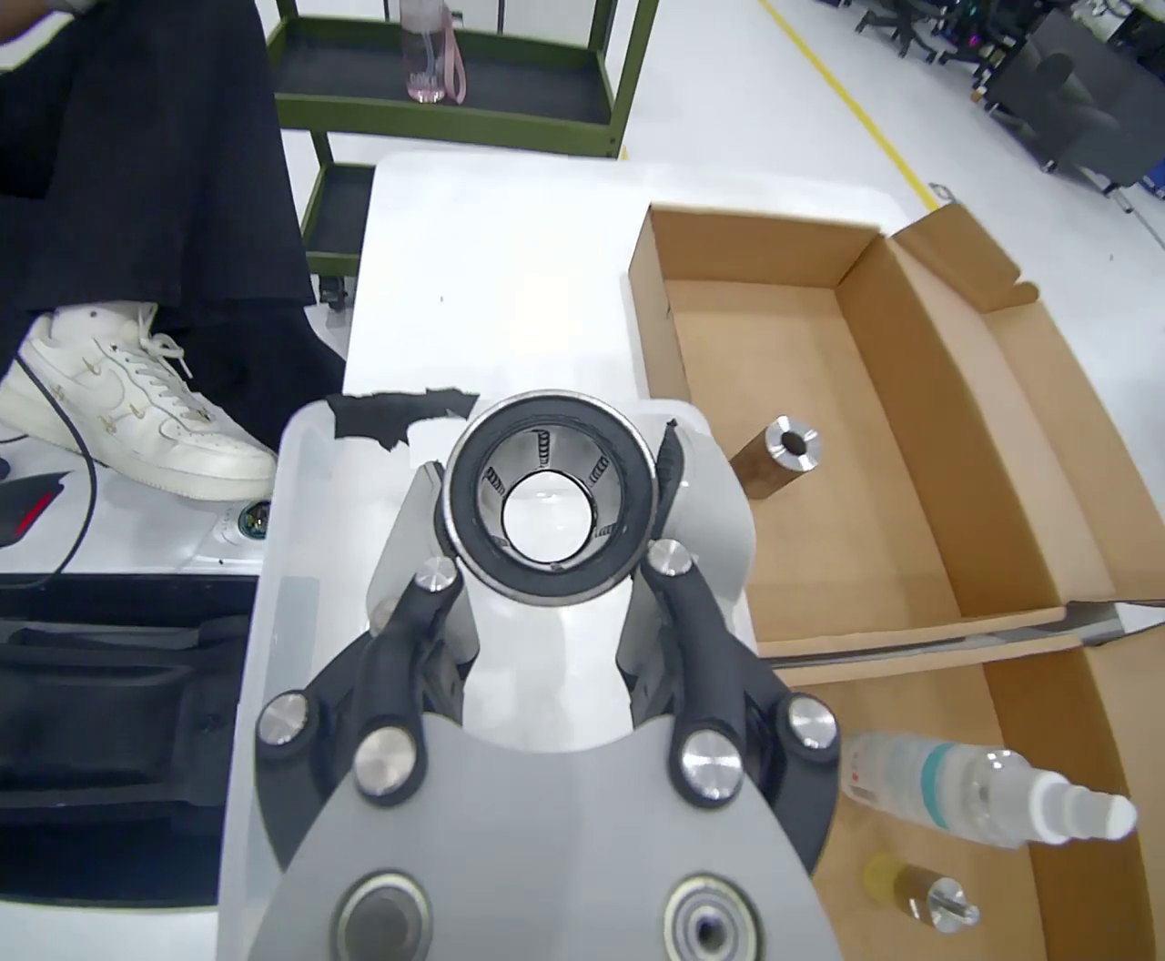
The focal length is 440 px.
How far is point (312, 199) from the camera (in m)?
0.999
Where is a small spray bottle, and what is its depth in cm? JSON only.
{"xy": [977, 793], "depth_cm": 15.5}
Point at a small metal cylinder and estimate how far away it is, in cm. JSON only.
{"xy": [775, 456], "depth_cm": 26.2}
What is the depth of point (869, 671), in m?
0.200
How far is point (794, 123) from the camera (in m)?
1.810
